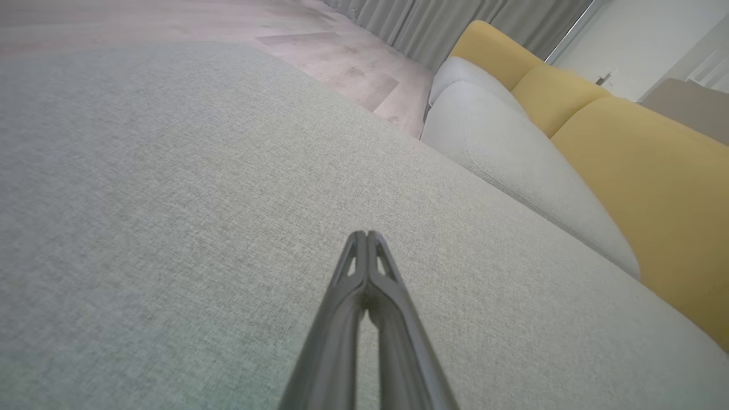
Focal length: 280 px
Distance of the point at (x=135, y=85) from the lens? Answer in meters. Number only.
0.210
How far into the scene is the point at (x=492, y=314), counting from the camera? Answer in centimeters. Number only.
20.2
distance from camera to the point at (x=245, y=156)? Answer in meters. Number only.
0.201
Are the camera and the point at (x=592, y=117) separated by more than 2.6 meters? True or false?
false
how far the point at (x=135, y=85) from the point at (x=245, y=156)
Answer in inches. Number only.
4.3
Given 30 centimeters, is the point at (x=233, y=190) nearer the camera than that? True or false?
true
